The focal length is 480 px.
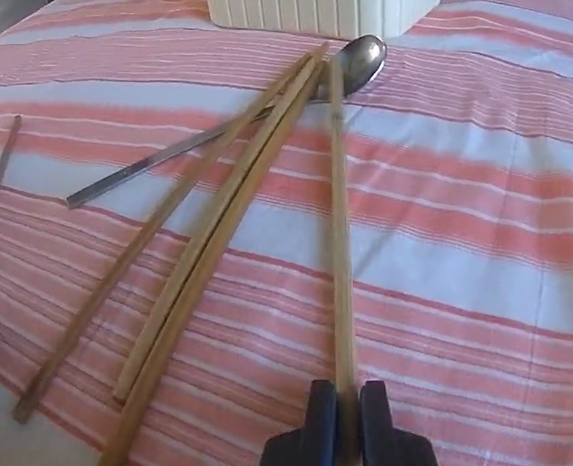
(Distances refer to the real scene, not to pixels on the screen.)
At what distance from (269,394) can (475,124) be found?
0.524 ft

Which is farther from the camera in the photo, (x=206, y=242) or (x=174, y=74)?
(x=174, y=74)

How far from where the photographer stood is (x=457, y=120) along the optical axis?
0.21 m

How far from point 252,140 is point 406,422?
13.8 centimetres

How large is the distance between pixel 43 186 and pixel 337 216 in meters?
0.15

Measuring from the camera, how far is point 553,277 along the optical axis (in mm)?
143

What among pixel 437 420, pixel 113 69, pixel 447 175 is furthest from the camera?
pixel 113 69

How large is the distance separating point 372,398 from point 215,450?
4.6cm

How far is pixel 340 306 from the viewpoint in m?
0.14

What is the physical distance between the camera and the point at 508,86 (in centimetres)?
23.5

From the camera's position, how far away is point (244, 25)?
32.8 cm

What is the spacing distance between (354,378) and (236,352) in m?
0.04

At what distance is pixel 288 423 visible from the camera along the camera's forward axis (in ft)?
0.40

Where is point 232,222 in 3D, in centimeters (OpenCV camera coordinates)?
(-2.0, -0.4, 17.6)

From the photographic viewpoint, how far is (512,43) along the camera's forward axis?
27.4 cm

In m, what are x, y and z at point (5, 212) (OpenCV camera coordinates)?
(-0.144, -0.013, 0.212)

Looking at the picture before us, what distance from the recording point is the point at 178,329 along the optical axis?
14.6cm

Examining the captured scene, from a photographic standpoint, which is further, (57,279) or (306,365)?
(57,279)

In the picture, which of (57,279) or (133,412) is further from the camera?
(57,279)

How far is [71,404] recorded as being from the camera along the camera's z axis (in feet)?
0.43

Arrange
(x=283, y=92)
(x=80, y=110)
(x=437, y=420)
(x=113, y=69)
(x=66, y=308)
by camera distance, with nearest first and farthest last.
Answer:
(x=437, y=420) < (x=66, y=308) < (x=283, y=92) < (x=80, y=110) < (x=113, y=69)

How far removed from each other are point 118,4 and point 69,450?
1.502 feet

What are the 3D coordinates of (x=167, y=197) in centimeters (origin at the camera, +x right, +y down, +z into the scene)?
(-4.8, -1.5, 18.9)
